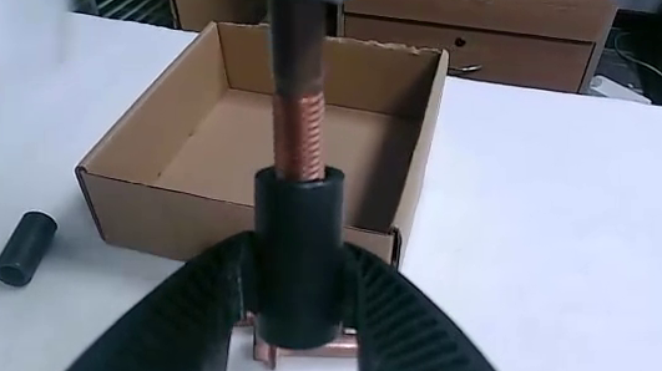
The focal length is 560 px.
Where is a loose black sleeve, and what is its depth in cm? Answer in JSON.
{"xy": [24, 249], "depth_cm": 27.4}
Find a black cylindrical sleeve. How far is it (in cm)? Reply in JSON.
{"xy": [299, 252], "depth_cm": 11.5}
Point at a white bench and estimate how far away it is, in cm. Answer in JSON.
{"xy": [552, 239], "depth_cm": 30.0}
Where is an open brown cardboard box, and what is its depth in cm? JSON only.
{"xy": [155, 202], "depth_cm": 26.1}
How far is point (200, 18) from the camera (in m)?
1.362
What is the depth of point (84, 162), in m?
0.268
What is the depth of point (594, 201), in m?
0.323
